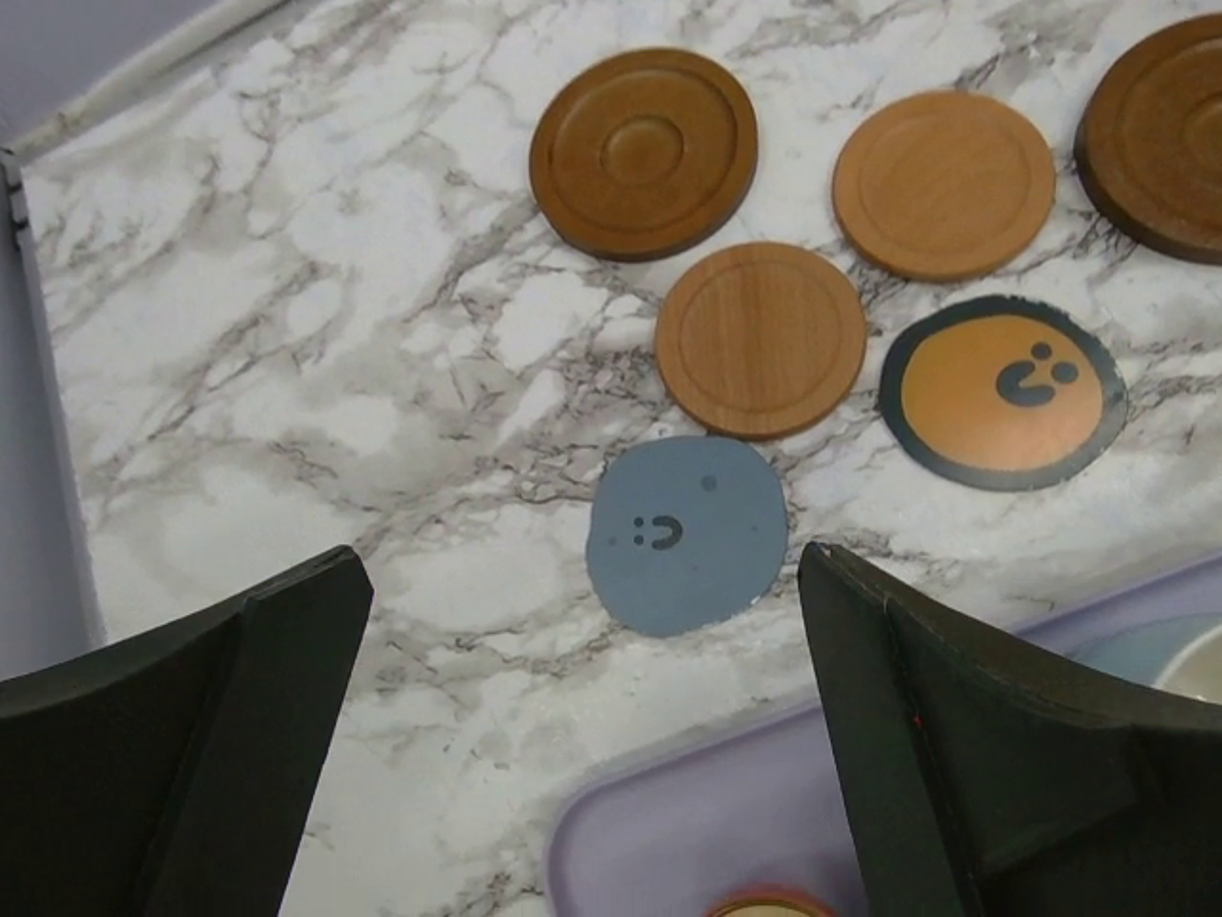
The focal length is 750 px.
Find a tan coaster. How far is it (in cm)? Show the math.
Position in the image: (760, 325)
Edge pixels: (655, 341), (863, 341)
Apparent size = 863 - 655 = 208 px
Physical size ~ 8.8 cm
Depth = focal length * physical size / apparent size = 750 * 8.8 / 208 = 31.7 cm
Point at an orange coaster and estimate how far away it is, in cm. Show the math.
Position in the image: (944, 182)
Edge pixels: (833, 186), (1053, 186)
Apparent size = 1053 - 833 = 220 px
Physical size ~ 9.0 cm
Depth = focal length * physical size / apparent size = 750 * 9.0 / 220 = 30.7 cm
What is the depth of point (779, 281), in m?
0.326
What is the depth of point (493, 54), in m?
0.396
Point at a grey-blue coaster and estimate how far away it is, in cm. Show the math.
Position in the image: (690, 530)
Edge pixels: (587, 557), (784, 508)
Apparent size = sqrt((784 - 587)**2 + (557 - 508)**2) = 203 px
Physical size ~ 8.5 cm
Depth = focal length * physical size / apparent size = 750 * 8.5 / 203 = 31.4 cm
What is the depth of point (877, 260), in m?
0.321
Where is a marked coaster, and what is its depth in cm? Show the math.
Position in the image: (999, 392)
Edge pixels: (881, 393), (1125, 393)
Apparent size = 1125 - 881 = 244 px
Physical size ~ 9.2 cm
Depth = focal length * physical size / apparent size = 750 * 9.2 / 244 = 28.3 cm
